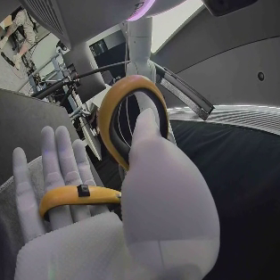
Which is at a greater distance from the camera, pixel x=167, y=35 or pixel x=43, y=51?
pixel x=43, y=51
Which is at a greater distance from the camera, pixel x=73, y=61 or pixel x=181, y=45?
pixel x=181, y=45
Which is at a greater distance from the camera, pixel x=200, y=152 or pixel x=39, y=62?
pixel x=39, y=62
